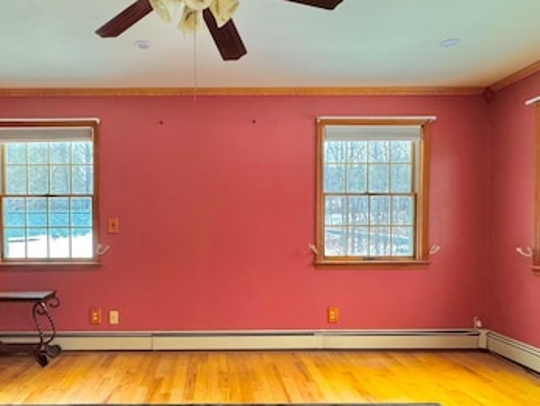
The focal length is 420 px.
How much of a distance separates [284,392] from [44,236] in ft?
8.73

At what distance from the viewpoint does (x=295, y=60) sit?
3422 millimetres

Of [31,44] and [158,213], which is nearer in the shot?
[31,44]

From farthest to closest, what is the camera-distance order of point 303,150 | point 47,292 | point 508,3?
point 303,150 > point 47,292 > point 508,3

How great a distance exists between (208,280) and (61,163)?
5.95 ft

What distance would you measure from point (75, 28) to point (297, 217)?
2.43 meters

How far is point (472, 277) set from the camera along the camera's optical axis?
4258 mm

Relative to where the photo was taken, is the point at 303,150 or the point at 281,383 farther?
the point at 303,150

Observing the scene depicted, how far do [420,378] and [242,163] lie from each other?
7.79ft

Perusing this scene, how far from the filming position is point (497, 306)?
413cm

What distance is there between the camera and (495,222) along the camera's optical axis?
4.21 m

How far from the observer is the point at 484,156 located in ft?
14.2

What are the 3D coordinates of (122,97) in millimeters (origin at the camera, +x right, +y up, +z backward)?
(-1420, 984, -3896)

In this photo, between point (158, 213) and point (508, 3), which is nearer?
point (508, 3)

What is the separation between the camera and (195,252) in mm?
3916

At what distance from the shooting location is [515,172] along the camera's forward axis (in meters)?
3.99

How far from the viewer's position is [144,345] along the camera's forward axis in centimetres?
374

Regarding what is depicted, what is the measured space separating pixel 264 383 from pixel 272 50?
2.49m

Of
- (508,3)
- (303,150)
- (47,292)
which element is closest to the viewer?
(508,3)

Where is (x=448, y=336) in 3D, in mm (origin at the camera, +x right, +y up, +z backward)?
(1674, -1303, -4158)

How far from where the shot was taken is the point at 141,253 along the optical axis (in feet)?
12.6

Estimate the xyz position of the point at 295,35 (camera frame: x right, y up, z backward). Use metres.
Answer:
(0.14, 1.11, -2.97)

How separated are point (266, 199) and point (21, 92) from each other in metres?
2.52
